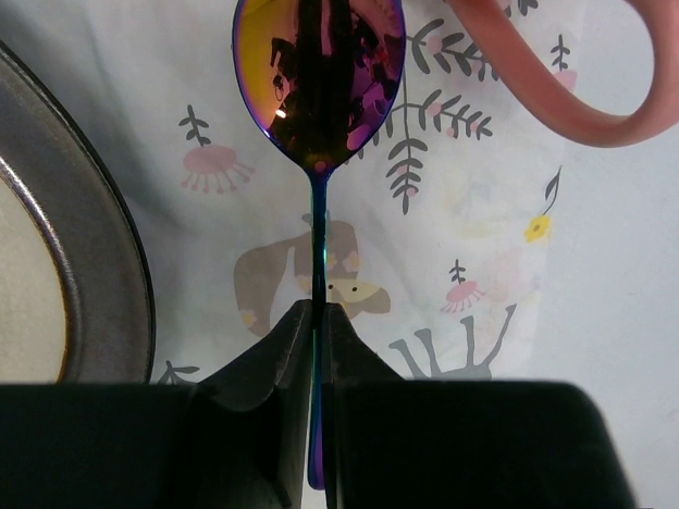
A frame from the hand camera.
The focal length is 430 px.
Could you estimate how far the pink mug handle at (579, 102) is from the camera?
A. 25 millimetres B. 52 millimetres C. 107 millimetres
C. 107 millimetres
Find the distance between the iridescent spoon at (319, 91) and the camera.
A. 52 millimetres B. 110 millimetres
B. 110 millimetres
Let me know how far beyond the spot at (491, 178) the spot at (555, 312) sits along the viewing direction.
A. 101 millimetres B. 15 millimetres C. 29 millimetres D. 54 millimetres
D. 54 millimetres
Let me know the depth of the spot at (558, 24).
A. 163 millimetres B. 291 millimetres
A. 163 millimetres
Measure how far the pink mug handle at (579, 102) and the iridescent spoon at (319, 91) are from each other.
A. 66 millimetres B. 230 millimetres C. 35 millimetres D. 123 millimetres
A. 66 millimetres
Camera-wise, the spot at (177, 183) or the spot at (261, 126), which is closer?
A. the spot at (261, 126) B. the spot at (177, 183)
A. the spot at (261, 126)
How far are the spot at (558, 24) and the spot at (261, 126) from each other?
A. 127 millimetres B. 83 millimetres
A. 127 millimetres
